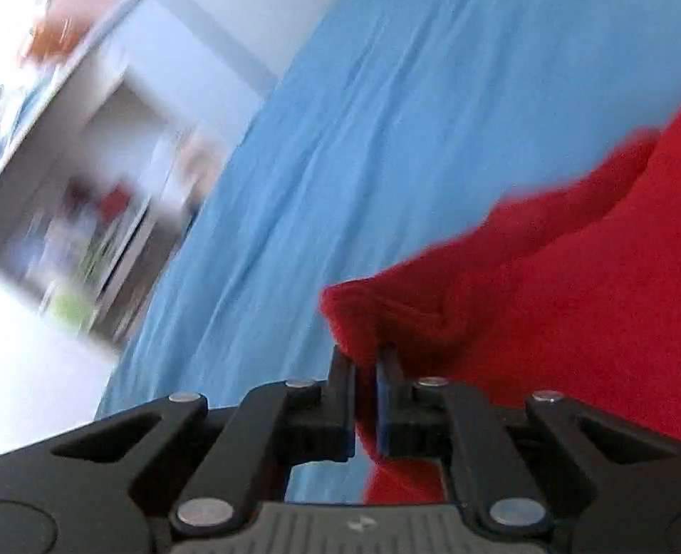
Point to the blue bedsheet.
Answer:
[422, 78]

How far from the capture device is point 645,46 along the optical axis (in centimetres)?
32.2

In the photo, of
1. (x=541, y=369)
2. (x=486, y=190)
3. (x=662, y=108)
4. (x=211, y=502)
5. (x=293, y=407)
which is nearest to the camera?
(x=211, y=502)

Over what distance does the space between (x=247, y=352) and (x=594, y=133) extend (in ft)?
1.09

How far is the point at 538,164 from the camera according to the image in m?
0.34

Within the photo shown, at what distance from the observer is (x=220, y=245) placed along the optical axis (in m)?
0.63

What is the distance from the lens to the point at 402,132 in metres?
0.51

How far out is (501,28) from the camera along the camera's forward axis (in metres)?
0.50

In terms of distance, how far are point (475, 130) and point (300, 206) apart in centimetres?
21.4

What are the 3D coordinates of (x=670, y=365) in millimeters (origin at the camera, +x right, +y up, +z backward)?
(120, -33, -165)

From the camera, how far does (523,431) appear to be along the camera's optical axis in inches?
3.36

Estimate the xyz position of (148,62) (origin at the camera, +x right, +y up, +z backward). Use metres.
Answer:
(-0.411, 0.452, -1.013)

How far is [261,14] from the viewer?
113.6 centimetres

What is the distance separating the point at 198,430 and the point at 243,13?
1.23 metres

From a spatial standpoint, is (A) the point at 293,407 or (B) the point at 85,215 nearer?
(A) the point at 293,407

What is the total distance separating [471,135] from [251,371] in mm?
268

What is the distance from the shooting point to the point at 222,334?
1.683 feet

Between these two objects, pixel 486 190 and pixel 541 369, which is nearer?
pixel 541 369
